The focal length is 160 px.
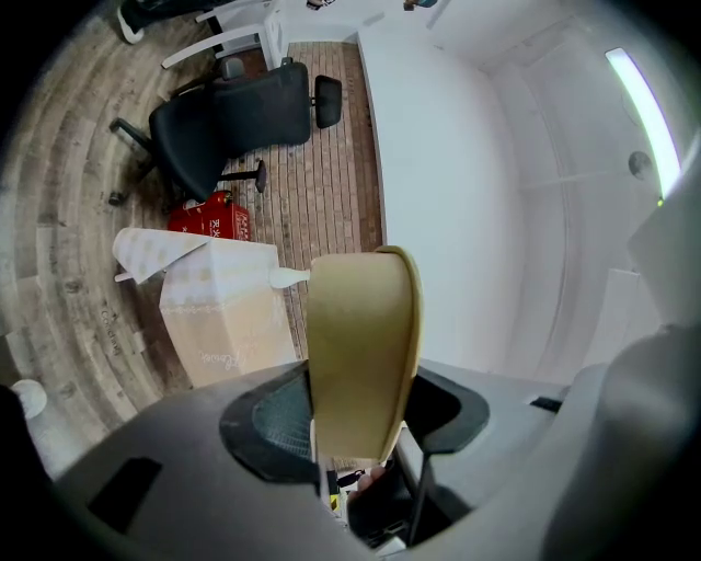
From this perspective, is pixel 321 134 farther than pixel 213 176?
Yes

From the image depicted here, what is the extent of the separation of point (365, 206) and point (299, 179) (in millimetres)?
499

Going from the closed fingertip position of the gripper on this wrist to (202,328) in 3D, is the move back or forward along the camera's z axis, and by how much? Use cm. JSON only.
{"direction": "forward", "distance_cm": 25.0}

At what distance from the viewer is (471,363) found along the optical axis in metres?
1.433

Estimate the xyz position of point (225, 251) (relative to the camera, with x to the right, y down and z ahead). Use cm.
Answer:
(-35.9, -7.8, 40.1)

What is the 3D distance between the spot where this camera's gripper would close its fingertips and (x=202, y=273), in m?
0.461

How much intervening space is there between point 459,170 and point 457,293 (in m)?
0.997

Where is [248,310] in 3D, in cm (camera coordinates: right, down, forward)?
(-35.5, 11.0, 51.0)

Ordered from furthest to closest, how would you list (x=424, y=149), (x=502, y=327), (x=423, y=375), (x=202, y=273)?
(x=502, y=327)
(x=424, y=149)
(x=202, y=273)
(x=423, y=375)

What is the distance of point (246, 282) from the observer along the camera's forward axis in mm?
525

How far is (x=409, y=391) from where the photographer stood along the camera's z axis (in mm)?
80

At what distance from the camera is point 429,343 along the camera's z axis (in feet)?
4.138

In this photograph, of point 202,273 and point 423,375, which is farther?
point 202,273

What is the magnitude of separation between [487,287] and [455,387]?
5.657 ft

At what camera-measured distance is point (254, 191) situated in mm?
972

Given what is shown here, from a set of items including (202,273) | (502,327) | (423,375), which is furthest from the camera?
(502,327)

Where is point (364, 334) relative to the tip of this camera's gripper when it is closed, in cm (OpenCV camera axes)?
(-0.2, -2.5, -2.9)

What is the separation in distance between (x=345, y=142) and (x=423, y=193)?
67.5 cm

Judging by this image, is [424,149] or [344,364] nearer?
[344,364]

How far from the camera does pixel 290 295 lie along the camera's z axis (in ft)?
3.739

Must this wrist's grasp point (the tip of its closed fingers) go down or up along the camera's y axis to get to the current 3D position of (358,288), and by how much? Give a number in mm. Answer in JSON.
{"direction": "up", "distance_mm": 48}

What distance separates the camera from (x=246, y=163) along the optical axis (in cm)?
92.0

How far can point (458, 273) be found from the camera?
3.895ft

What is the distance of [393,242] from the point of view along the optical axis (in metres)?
1.057

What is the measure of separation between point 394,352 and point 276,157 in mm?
1364

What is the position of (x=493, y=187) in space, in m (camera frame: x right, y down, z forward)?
(1.289, -0.827, 1.116)

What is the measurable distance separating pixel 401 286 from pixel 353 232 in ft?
3.645
